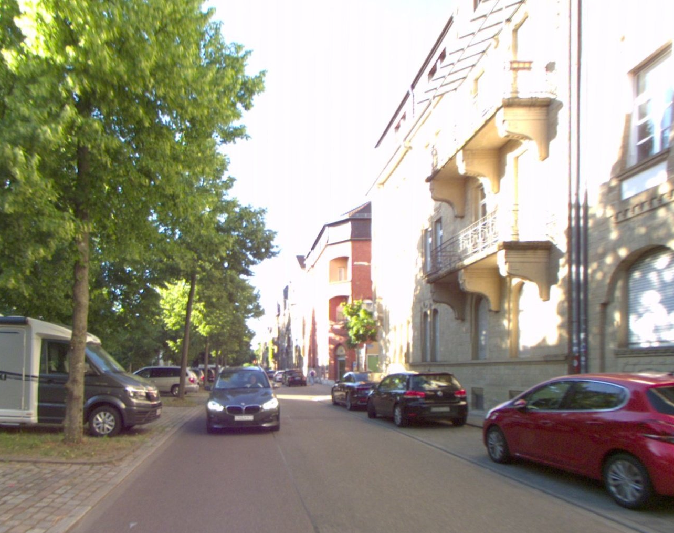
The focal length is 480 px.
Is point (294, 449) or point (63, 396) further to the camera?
point (294, 449)

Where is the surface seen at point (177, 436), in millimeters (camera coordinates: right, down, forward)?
(-3963, 4136, 10846)

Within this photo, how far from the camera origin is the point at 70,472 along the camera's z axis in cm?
636

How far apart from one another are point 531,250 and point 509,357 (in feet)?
10.6

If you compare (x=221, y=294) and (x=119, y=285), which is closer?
(x=221, y=294)

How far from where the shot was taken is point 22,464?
6.54 m

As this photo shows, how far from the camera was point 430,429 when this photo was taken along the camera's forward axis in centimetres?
1284

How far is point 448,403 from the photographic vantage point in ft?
39.5

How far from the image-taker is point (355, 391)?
17.0 meters

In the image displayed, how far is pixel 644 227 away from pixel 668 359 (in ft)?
8.50

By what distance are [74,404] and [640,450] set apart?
26.6ft

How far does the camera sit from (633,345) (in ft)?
36.6

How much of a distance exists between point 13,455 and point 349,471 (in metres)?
5.84

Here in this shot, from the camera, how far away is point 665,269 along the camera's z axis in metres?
10.7

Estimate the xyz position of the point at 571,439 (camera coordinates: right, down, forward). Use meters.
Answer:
(2.85, 2.18, 6.31)

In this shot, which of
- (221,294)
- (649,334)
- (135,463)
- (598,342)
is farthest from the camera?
(221,294)

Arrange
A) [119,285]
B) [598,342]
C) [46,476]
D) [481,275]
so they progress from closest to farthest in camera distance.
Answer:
[46,476], [598,342], [481,275], [119,285]

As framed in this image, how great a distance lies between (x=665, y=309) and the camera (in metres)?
10.6

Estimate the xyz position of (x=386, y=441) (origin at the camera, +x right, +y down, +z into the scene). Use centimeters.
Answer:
(111, 398, 1082)

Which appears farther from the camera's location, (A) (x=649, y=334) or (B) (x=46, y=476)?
(A) (x=649, y=334)

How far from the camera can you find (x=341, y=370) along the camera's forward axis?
146 feet

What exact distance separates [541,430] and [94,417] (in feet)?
27.2

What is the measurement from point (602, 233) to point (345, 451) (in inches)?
290
